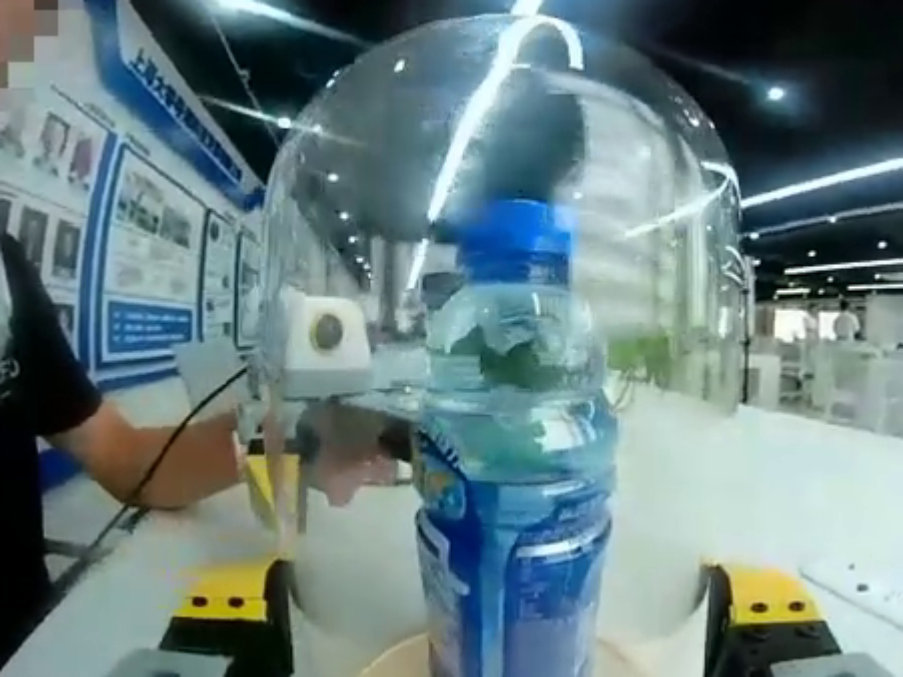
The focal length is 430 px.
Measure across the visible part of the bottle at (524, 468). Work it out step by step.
Actual size ~ 6.1 cm
Edges: (415, 464), (613, 473)
Size in the image = sqrt((613 - 415)**2 + (473 - 464)**2) = 198 px
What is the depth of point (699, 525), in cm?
36.8
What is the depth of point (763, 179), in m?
3.272
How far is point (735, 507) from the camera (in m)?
0.400
